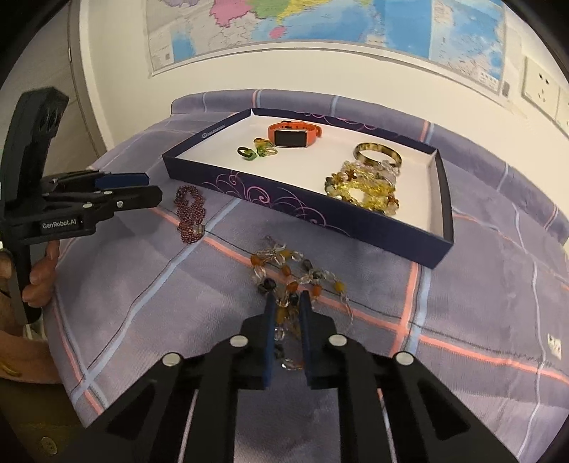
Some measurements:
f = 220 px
(1) What margin of depth does the point at <347, 144> have over the point at <174, 152>?
A: 19.4 centimetres
B: 11.5 centimetres
C: 6.8 centimetres
D: 4.0 centimetres
Solution: D: 4.0 centimetres
(2) Give me the range from the camera to the point at <433, 257>.
A: 24.1 centimetres
B: 7.2 centimetres
C: 13.2 centimetres
Solution: C: 13.2 centimetres
(3) Q: distance between the point at <338, 137> and the point at <174, 152>?
A: 12.9 centimetres
B: 21.9 centimetres
Solution: B: 21.9 centimetres
(4) For this image, determine the depth of the point at <308, 163>.
A: 2.3 centimetres
B: 10.7 centimetres
C: 23.2 centimetres
D: 4.9 centimetres
Solution: C: 23.2 centimetres
(5) What's the distance to the point at <211, 280> from the camera position?
A: 6.6 centimetres
B: 14.3 centimetres
Solution: B: 14.3 centimetres
